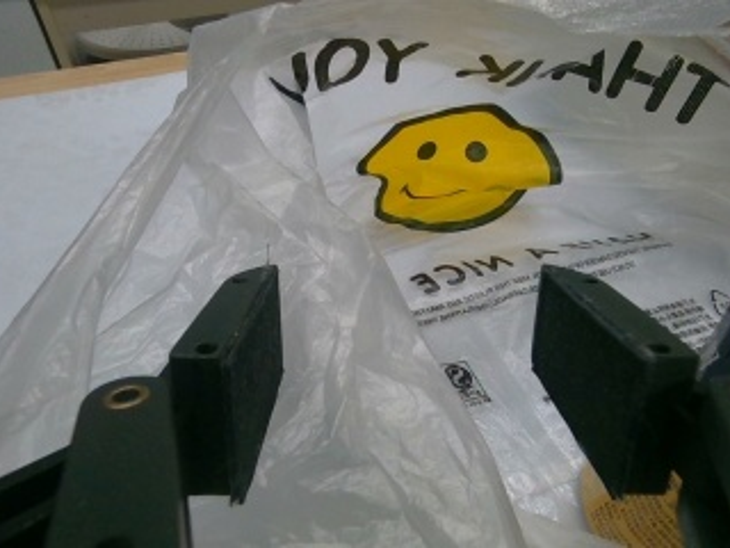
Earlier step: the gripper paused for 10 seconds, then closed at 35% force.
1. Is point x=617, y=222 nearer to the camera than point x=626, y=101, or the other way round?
point x=626, y=101
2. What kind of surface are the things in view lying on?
A white tabletop with a wooden edge
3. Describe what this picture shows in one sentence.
Two black gripper jaws reach over a crumpled, translucent plastic bag printed with a yellow smiley face and black lettering, lying on a white table.
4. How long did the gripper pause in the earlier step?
10 seconds
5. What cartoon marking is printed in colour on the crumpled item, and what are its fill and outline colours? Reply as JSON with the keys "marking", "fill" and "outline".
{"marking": "smiley face", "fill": "yellow", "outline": "black"}
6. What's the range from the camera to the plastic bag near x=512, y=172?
approx. 10.7 inches
